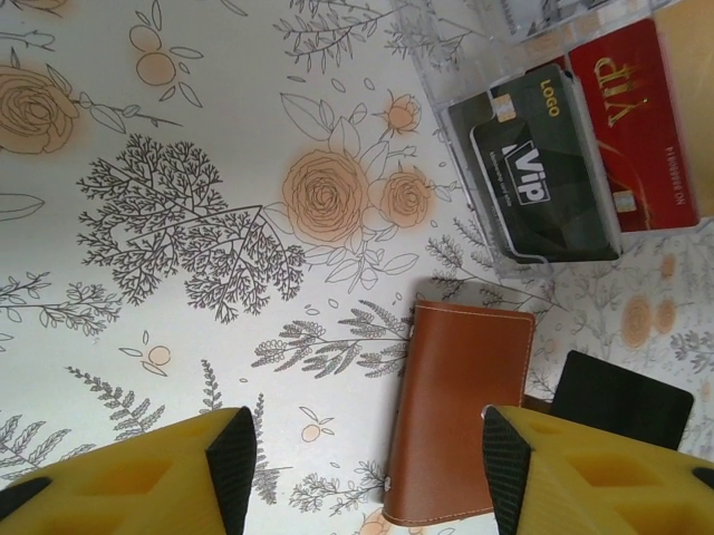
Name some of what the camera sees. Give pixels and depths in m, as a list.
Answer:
- floral desk (201,100): 0.159 m

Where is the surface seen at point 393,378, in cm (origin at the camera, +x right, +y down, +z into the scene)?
(1.6, 5.4, 21.1)

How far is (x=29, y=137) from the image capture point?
0.135 m

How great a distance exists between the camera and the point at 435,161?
0.703 feet

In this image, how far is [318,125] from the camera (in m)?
0.183

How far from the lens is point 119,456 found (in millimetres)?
70

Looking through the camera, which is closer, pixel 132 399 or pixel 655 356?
pixel 132 399

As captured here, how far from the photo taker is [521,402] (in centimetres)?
23.3

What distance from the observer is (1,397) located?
137mm

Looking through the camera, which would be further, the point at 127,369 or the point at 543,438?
the point at 127,369

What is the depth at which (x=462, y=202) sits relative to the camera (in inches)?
8.86

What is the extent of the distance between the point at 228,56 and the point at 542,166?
0.142 m

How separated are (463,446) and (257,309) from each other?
12.1cm

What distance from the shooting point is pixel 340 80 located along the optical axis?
0.611 feet

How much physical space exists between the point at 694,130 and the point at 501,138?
78 mm

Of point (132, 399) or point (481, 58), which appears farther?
point (481, 58)

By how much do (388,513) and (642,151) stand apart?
200 millimetres

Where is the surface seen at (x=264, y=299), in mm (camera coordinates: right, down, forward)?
(-39, 13, 177)
